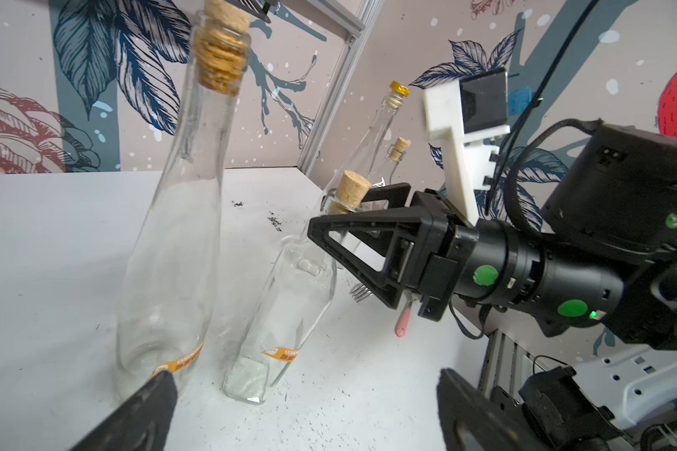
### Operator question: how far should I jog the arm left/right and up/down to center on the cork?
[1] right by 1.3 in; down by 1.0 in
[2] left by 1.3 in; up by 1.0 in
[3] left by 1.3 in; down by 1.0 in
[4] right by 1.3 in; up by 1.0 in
4

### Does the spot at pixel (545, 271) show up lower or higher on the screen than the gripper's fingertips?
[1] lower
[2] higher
2

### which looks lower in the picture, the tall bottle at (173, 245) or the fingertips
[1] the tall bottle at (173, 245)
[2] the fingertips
2

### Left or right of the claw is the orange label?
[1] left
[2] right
1

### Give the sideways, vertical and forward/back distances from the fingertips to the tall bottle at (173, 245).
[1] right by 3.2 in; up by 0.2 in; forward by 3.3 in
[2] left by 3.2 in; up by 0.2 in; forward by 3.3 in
2

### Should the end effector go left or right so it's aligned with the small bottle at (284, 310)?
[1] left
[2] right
1

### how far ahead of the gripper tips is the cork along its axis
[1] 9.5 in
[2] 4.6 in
2

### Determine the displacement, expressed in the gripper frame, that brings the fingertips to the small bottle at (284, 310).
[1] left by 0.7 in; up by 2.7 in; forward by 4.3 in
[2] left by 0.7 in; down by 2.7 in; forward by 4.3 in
2

